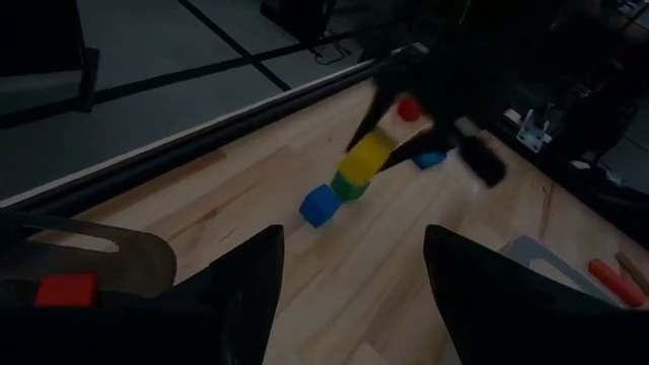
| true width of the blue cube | 4.3 centimeters. |
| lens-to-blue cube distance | 34.2 centimeters. |
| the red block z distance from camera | 20.5 centimeters. |
